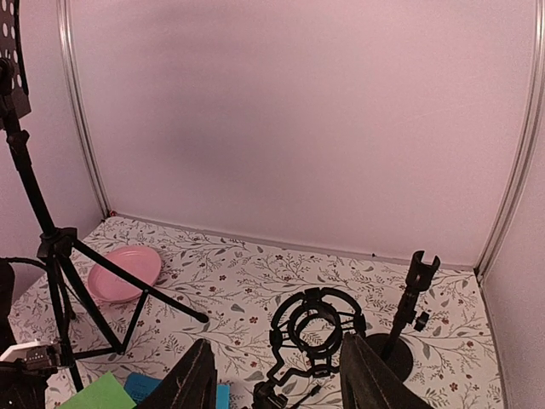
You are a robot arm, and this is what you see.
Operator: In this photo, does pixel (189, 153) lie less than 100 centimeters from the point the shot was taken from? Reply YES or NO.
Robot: YES
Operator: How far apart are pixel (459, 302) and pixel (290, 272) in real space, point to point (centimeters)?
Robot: about 39.3 centimeters
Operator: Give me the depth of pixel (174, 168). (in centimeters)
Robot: about 74.7 centimeters
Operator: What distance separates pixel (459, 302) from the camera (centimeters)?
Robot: about 51.6 centimeters
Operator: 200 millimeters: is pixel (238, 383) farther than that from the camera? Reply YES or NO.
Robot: YES
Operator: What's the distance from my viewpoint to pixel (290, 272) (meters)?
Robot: about 0.648 meters
